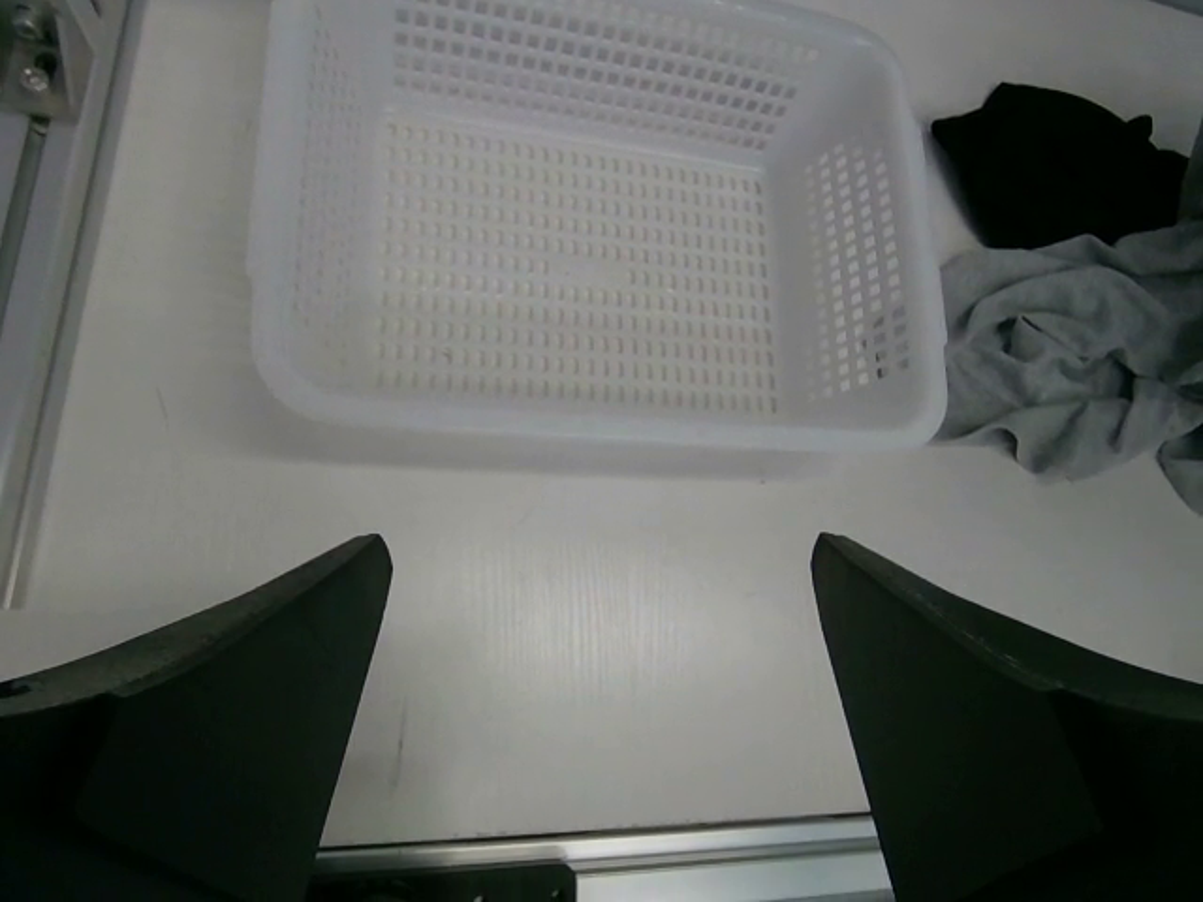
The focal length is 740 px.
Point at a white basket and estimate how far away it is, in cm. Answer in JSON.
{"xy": [632, 220], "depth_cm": 48.0}
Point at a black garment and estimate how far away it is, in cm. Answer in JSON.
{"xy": [1049, 168], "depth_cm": 56.6}
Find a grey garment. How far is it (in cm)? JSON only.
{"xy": [1076, 337], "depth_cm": 54.4}
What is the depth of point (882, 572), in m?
0.117
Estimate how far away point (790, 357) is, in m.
0.485
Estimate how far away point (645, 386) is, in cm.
46.0
